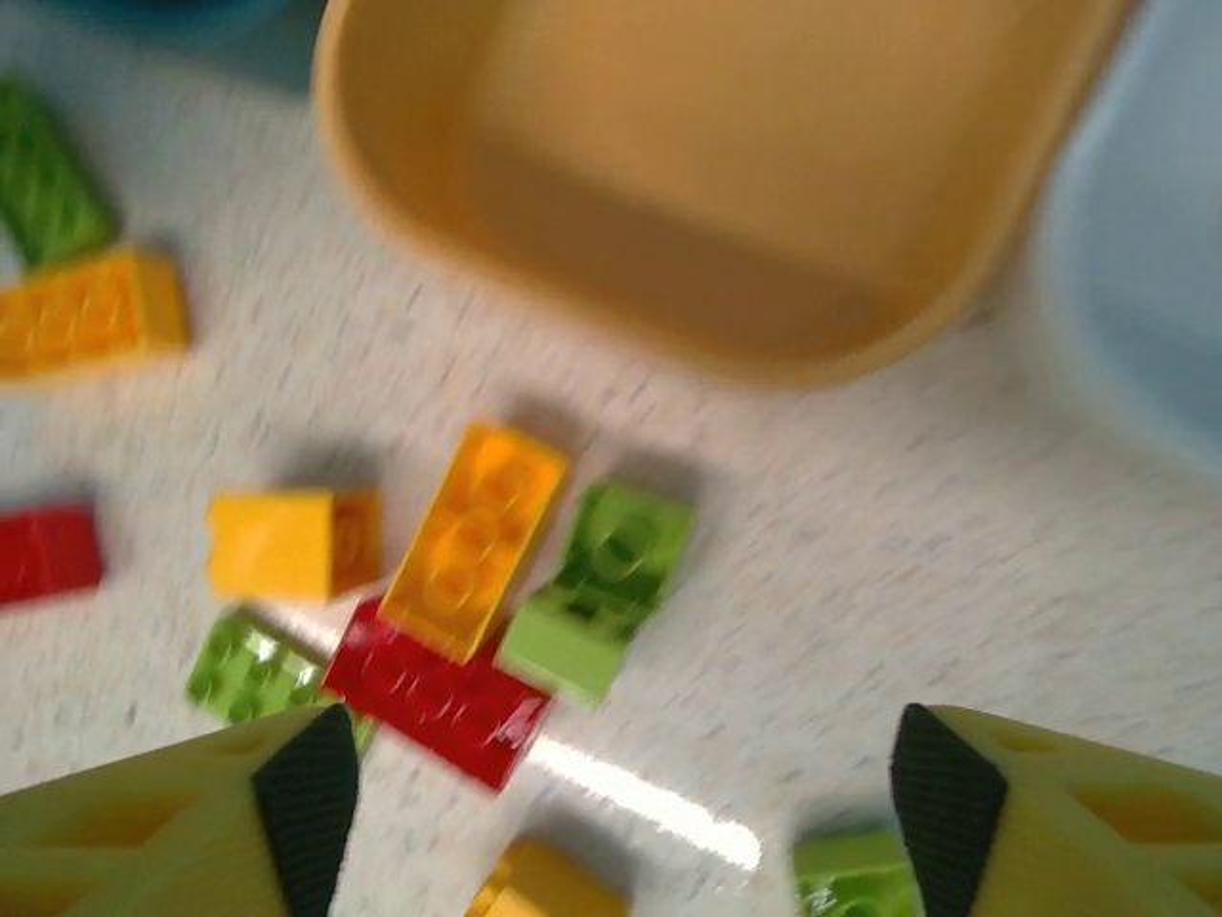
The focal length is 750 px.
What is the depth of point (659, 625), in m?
0.230
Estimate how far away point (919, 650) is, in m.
0.218
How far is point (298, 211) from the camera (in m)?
0.249
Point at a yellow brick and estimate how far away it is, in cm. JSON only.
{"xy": [107, 310], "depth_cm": 23.8}
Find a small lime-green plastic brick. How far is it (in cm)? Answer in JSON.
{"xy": [58, 218], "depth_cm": 25.1}
